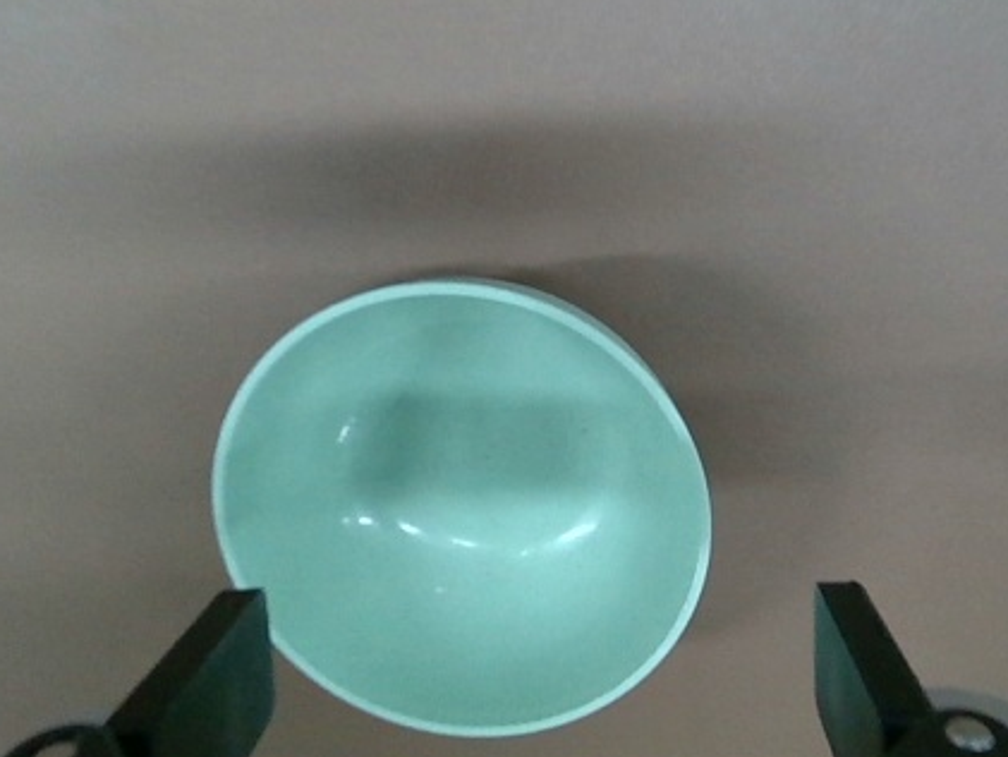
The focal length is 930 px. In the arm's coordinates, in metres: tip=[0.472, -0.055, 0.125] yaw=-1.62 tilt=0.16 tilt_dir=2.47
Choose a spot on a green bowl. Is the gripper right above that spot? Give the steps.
Green bowl: pixel (460, 485)
Going straight down, the gripper lands at: (603, 360)
Error right in the picture ≈ -0.048 m
Error up in the picture ≈ -0.046 m
Picture right, in the arm's axes = (cos(yaw), sin(yaw)) = (cos(-1.62), sin(-1.62)) = (-0.049, -0.999)
Picture up, in the arm's axes = (-sin(yaw), cos(yaw)) = (0.999, -0.049)
Move = error right × picture right + error up × picture up = -0.048 × (-0.049, -0.999) + (-0.046) × (0.999, -0.049) = (-0.044, 0.050) m
New position = tip + move = (0.472, -0.055) + (-0.044, 0.050) = (0.428, -0.005) m
Distance to move = √((-0.044)² + 0.050²) = 0.067 m
Lined up (within 0.02 m)? 0.067 ≥ 0.02, so no
